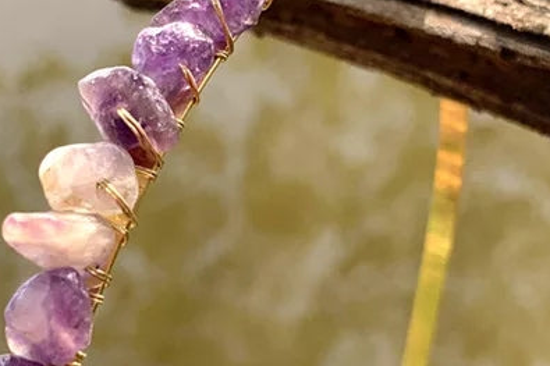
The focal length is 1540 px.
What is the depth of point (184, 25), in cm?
20.5
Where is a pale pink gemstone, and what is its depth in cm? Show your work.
Position in the image: (60, 238)
Edges: (2, 231), (114, 244)
Size in pixels = sqrt((114 - 2)^2 + (244 - 231)^2) = 113 px
Physical size: about 1.5 cm
Depth = focal length * physical size / size in pixels = 1540 * 1.5 / 113 = 20.4 cm
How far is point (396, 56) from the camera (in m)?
0.255
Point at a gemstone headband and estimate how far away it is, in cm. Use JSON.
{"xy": [84, 281], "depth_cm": 20.2}
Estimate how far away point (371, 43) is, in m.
0.257
